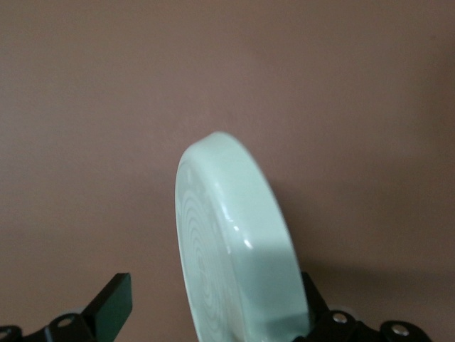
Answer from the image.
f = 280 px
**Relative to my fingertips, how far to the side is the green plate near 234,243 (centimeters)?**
Best guess: 1.2 cm to the right.

